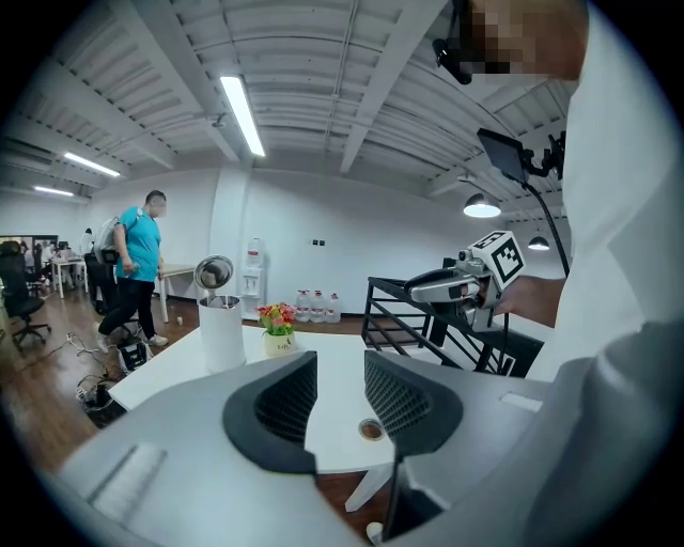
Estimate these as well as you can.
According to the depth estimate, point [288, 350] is 0.57 m from the camera.
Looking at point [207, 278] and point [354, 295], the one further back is point [354, 295].
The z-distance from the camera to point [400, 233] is 3.05 m.
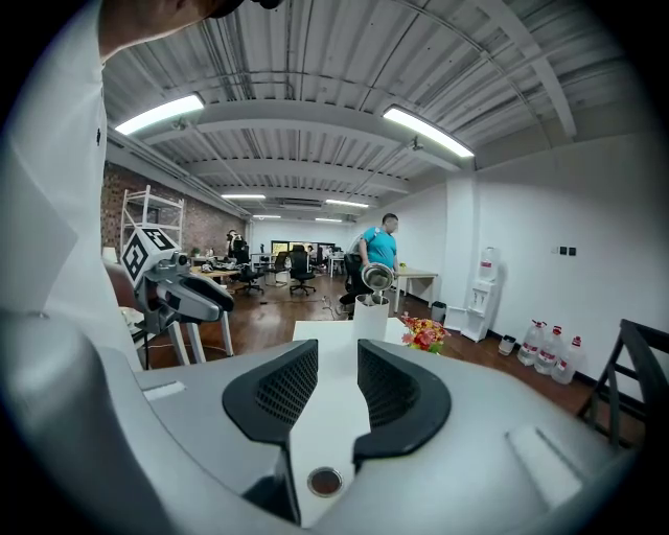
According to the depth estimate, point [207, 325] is 1.86 m from the camera.
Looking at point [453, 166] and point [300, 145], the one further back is point [300, 145].
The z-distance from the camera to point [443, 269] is 2.81 m.
